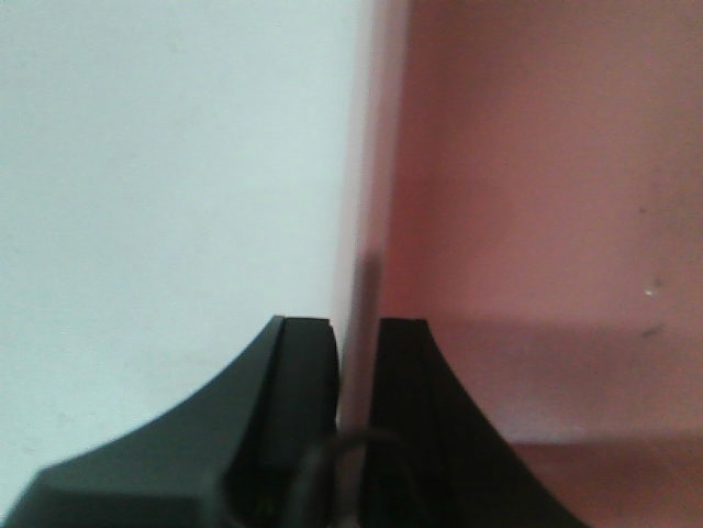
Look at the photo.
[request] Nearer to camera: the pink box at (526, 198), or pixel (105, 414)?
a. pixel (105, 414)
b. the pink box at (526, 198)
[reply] b. the pink box at (526, 198)
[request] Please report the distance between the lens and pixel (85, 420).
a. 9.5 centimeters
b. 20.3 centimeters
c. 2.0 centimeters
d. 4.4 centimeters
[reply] b. 20.3 centimeters
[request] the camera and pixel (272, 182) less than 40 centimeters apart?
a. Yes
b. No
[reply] a. Yes
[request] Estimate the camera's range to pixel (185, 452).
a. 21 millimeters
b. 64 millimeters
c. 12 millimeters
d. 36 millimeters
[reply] b. 64 millimeters
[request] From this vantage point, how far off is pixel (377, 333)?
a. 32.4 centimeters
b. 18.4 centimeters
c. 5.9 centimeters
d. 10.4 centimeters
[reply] d. 10.4 centimeters
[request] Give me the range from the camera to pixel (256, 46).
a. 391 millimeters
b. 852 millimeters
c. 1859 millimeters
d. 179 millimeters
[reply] d. 179 millimeters
